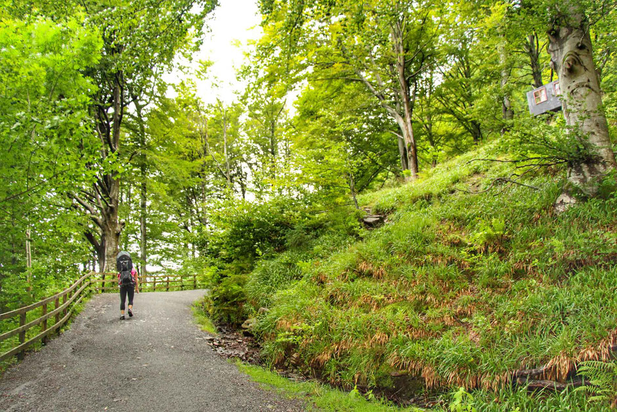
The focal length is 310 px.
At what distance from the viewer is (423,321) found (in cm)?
500

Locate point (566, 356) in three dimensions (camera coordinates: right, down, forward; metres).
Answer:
(2.93, 1.70, 3.51)

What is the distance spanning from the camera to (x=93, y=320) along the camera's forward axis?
28.1 feet

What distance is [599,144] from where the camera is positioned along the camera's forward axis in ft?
16.9

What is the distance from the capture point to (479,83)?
13.5 meters

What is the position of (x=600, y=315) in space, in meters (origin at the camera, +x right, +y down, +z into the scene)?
(3.50, 1.31, 3.71)

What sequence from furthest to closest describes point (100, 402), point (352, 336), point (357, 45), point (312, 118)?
1. point (312, 118)
2. point (357, 45)
3. point (352, 336)
4. point (100, 402)

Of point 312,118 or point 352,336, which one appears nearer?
point 352,336

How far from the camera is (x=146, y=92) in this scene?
49.2ft

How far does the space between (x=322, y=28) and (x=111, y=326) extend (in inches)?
430

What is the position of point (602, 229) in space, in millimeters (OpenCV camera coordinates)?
(4587, 368, 4824)

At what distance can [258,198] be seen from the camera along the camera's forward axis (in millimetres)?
10844

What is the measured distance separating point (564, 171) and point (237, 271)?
866 centimetres

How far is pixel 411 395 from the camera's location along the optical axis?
4309 millimetres

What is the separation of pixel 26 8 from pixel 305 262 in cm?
1178

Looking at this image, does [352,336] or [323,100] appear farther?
[323,100]

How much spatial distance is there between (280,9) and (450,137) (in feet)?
45.4

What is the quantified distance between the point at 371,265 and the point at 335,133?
25.1 feet

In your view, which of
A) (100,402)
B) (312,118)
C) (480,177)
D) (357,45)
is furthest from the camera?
(312,118)

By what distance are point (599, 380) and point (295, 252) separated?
23.0ft

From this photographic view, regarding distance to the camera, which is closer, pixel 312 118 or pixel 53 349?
pixel 53 349

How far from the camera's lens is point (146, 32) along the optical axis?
5828mm

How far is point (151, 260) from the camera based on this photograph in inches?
862
